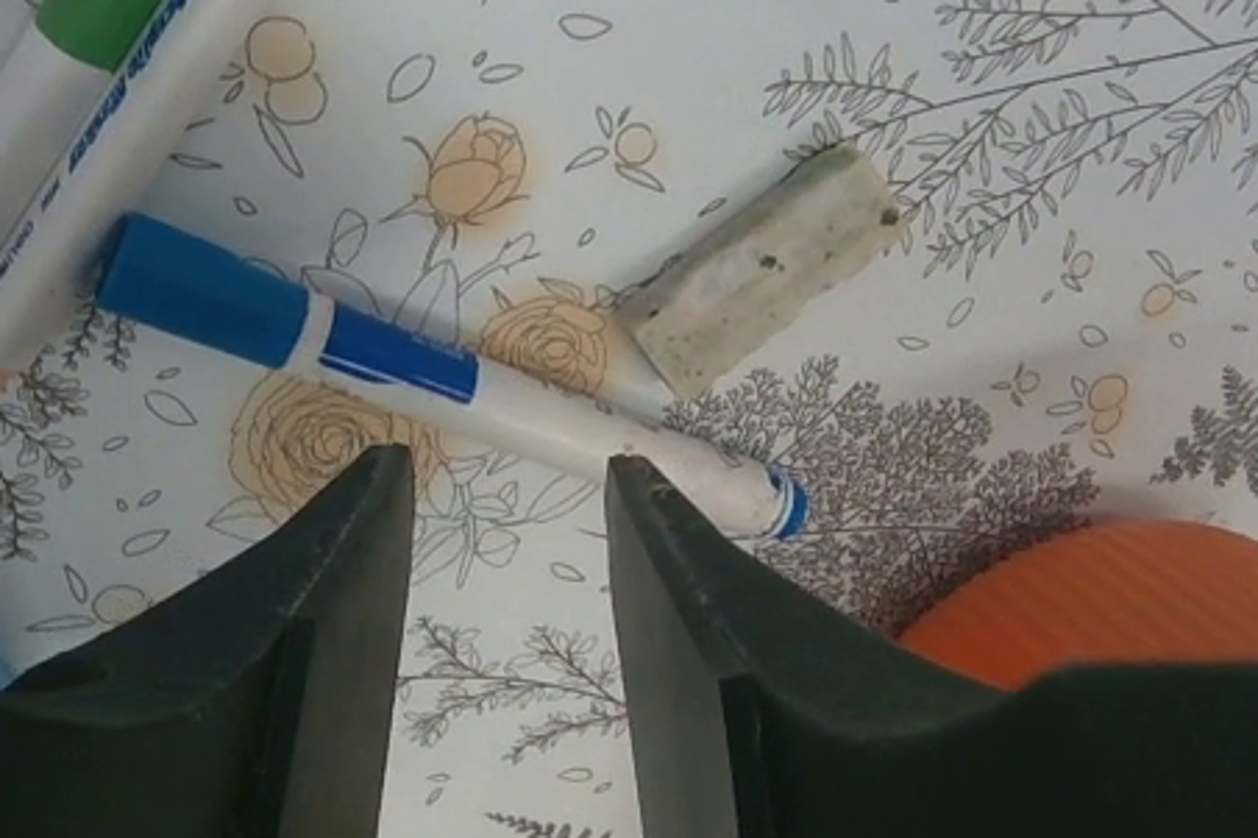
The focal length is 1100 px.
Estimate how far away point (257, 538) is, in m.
0.206
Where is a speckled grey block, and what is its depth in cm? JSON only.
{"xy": [830, 215], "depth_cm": 19.8}
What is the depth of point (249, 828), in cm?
6.8
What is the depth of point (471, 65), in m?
0.181
